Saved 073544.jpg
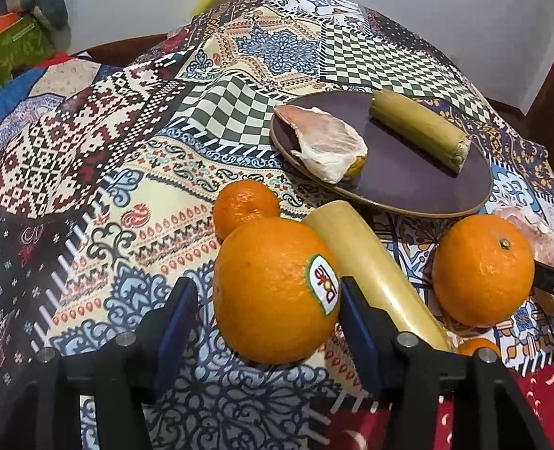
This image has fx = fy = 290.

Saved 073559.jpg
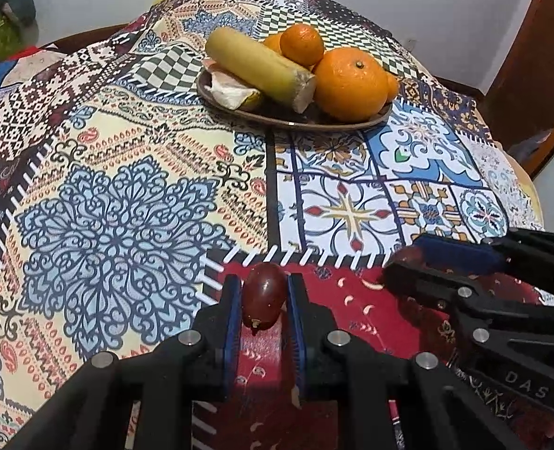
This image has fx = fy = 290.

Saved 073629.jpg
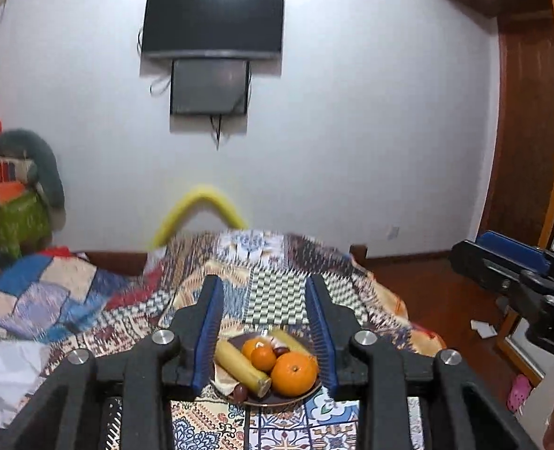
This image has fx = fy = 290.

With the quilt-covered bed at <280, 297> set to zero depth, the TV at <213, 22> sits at 20.2 inches.
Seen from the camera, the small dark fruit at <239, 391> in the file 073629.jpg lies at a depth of 13.9 inches.
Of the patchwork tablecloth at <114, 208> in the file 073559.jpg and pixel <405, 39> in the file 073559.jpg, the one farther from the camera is pixel <405, 39> in the file 073559.jpg.
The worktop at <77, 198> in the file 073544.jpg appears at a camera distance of 6.4 inches.
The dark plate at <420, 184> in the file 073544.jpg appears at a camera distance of 7.9 inches.
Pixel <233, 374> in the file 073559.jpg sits 3.0 inches from the camera.
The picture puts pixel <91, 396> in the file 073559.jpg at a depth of 2.0 inches.
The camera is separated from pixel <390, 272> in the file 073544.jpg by 5.1 inches.
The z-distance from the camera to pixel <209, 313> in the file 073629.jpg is 3.7 inches.
